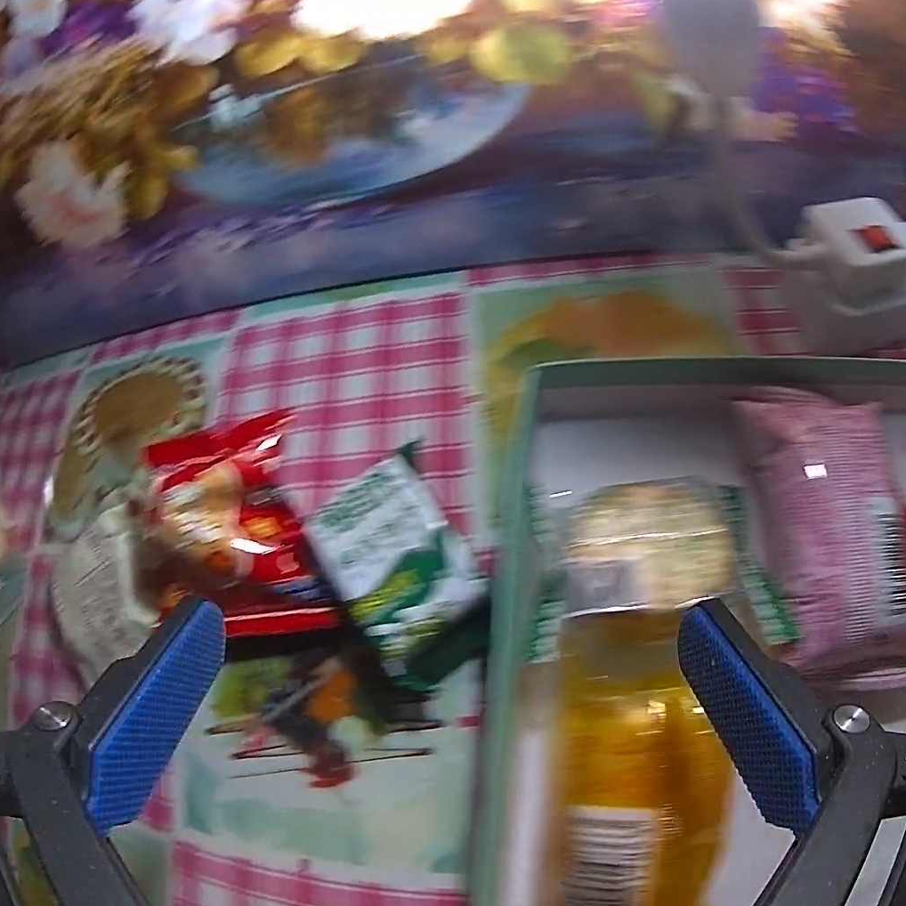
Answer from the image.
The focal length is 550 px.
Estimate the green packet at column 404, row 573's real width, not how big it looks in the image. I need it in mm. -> Close to 43 mm.
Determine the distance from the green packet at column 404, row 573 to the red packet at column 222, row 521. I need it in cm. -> The distance is about 6.9 cm.
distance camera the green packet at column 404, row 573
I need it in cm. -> 16.8 cm or so.
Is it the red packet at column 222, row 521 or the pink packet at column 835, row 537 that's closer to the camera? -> It's the pink packet.
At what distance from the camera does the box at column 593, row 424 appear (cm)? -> Roughly 20.3 cm.
